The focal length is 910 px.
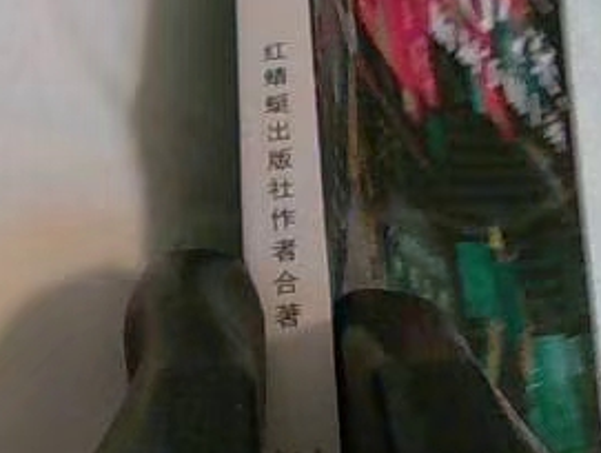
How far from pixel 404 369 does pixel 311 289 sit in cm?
2.4

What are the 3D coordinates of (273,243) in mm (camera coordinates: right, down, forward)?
(-3, 2, 104)

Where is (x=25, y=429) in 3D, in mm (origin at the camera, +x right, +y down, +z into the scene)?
(-30, 22, 96)

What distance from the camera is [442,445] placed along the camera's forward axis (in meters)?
0.070

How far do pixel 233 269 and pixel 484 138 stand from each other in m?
0.104

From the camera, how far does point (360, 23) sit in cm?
15.3

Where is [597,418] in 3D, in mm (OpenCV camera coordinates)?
(64, 42, 202)

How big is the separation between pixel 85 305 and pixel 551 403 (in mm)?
119

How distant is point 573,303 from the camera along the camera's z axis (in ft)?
0.696

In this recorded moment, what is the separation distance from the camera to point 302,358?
9.7cm

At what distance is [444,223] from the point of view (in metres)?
0.175

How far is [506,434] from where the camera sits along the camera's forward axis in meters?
0.072

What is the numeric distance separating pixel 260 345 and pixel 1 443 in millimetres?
30

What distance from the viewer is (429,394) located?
0.248 ft

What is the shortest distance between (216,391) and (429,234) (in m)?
0.098

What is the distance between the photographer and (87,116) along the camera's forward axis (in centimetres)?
11.2

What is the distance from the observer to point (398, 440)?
71 millimetres
